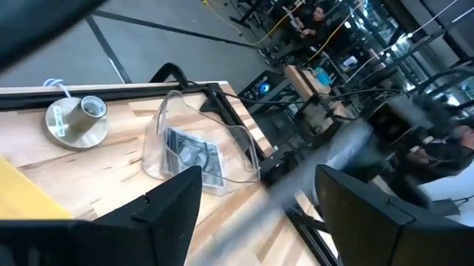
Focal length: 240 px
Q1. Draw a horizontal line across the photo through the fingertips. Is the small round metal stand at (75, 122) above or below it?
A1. above

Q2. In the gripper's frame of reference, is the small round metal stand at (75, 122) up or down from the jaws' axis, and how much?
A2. down by 2.2 inches

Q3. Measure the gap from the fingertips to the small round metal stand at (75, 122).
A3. approx. 15.5 inches

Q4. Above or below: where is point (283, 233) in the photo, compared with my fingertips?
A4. below

